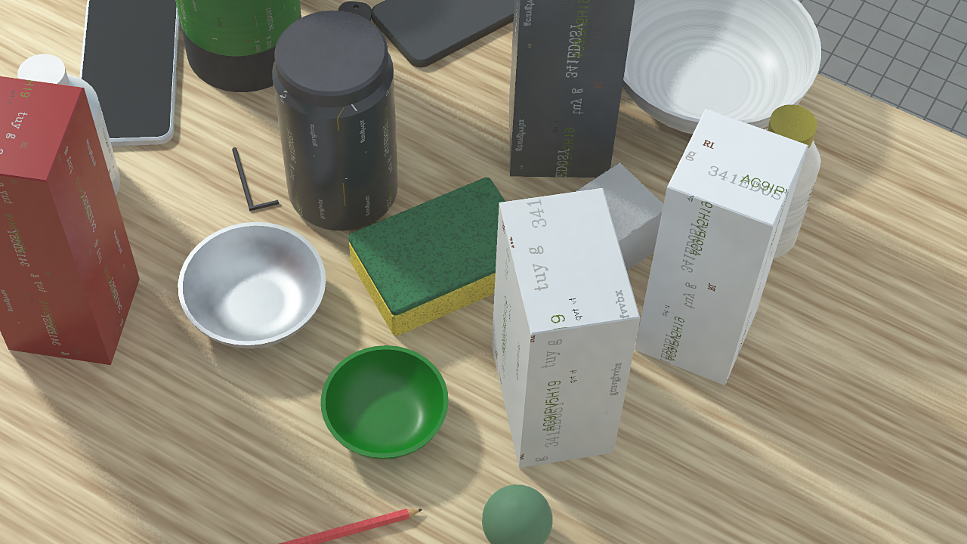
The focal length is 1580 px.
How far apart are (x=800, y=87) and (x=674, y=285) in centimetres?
24.6

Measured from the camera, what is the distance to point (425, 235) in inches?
41.56

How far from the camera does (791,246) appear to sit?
42.98 inches

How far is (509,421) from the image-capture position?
3.313ft

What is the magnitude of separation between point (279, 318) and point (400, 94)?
21.2cm

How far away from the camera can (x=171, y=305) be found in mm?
1059

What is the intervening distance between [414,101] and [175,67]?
0.18 m

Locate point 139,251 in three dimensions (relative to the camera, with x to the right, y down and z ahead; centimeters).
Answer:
(-23.6, -1.4, 108.3)

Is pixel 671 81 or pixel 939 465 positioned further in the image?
pixel 671 81

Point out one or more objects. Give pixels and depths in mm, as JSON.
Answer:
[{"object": "bowl", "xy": [719, 59], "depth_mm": 1185}, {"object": "box", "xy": [717, 243], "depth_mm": 917}]

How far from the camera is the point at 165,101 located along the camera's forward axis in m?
1.15

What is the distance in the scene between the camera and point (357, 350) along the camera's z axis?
1.04 meters

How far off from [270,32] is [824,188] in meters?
0.41

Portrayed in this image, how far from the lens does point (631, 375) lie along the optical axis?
1037 mm

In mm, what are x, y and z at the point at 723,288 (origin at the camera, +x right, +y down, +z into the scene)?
(144, 10, 949)

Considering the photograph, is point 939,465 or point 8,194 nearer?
point 8,194

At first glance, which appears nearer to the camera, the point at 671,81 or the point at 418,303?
the point at 418,303

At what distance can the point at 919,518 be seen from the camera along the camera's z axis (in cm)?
98.5
